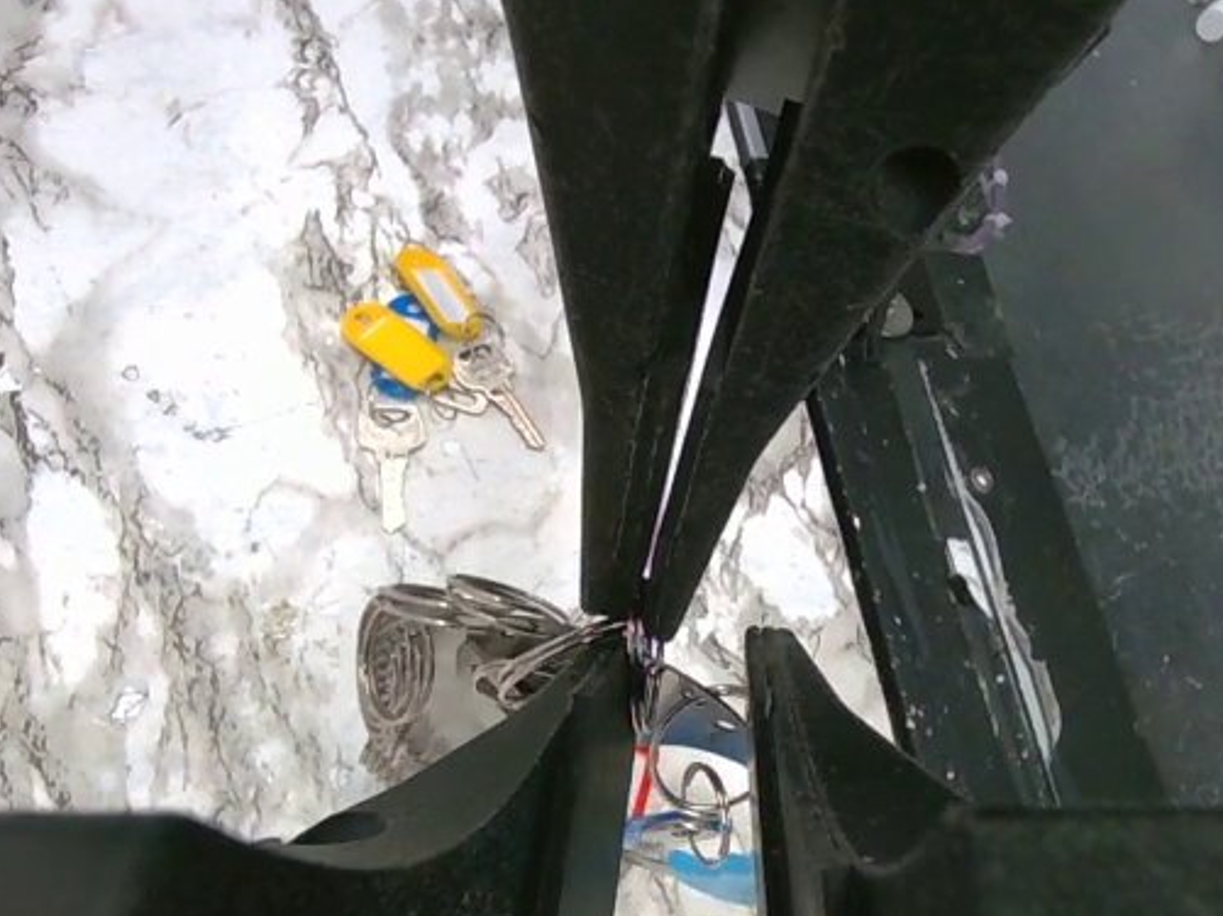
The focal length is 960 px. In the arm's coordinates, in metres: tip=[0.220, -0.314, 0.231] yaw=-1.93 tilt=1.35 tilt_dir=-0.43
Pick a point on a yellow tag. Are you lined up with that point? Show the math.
Yellow tag: at (428, 274)
Going straight down, the gripper lands at: (508, 849)
Gap right in the picture: about -0.058 m
Gap up in the picture: about 0.223 m
Picture right, in the arm's axes = (cos(yaw), sin(yaw)) = (cos(-1.93), sin(-1.93)) = (-0.352, -0.936)
Picture up, in the arm's axes = (-sin(yaw), cos(yaw)) = (0.936, -0.352)
Move = gap right * picture right + gap up * picture up = -0.058 * (-0.352, -0.936) + 0.223 * (0.936, -0.352) = (0.229, -0.024) m
Goal = tip + move = (0.220, -0.314) + (0.229, -0.024) = (0.449, -0.338) m
Length of the move = sqrt(0.229^2 + (-0.024)^2) = 0.230 m
Lined up (within 0.02 m)? 0.230 >= 0.02, so no
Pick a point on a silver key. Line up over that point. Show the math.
Silver key: at (391, 431)
Going straight down, the gripper lands at: (508, 849)
Gap right in the picture: about -0.062 m
Gap up in the picture: about 0.150 m
Picture right, in the arm's axes = (cos(yaw), sin(yaw)) = (cos(-1.93), sin(-1.93)) = (-0.352, -0.936)
Picture up, in the arm's axes = (-sin(yaw), cos(yaw)) = (0.936, -0.352)
Move = gap right * picture right + gap up * picture up = -0.062 * (-0.352, -0.936) + 0.150 * (0.936, -0.352) = (0.162, 0.005) m
Goal = tip + move = (0.220, -0.314) + (0.162, 0.005) = (0.382, -0.309) m
Length of the move = sqrt(0.162^2 + 0.005^2) = 0.162 m
Lined up before the move (within 0.02 m)? 0.162 >= 0.02, so no
